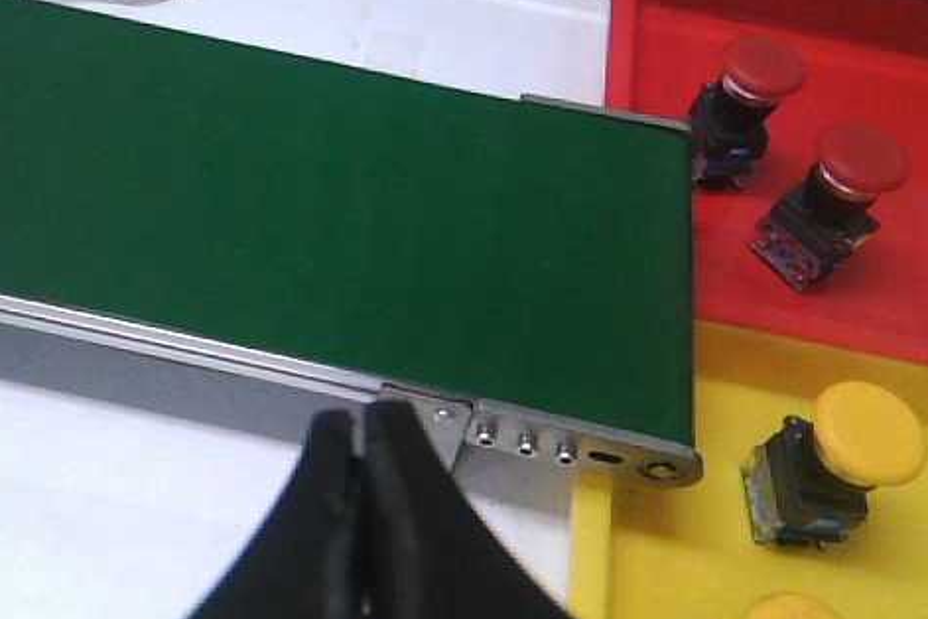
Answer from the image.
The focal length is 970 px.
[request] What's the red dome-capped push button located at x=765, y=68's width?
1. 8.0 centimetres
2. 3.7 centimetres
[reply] 2
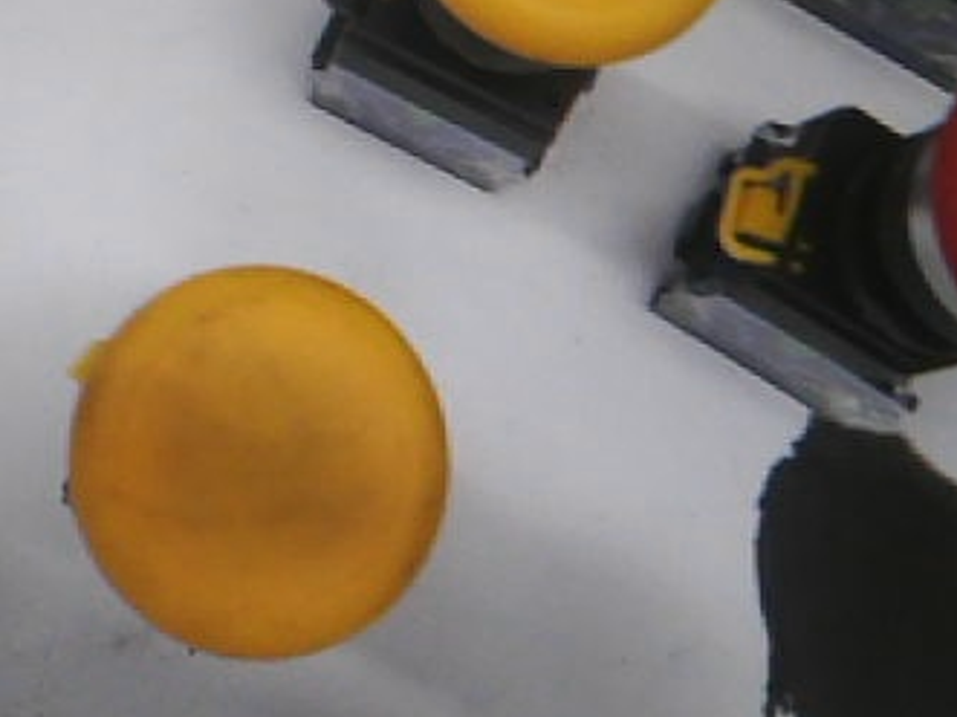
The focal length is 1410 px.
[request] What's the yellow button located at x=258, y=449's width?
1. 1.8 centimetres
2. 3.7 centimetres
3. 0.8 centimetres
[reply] 2
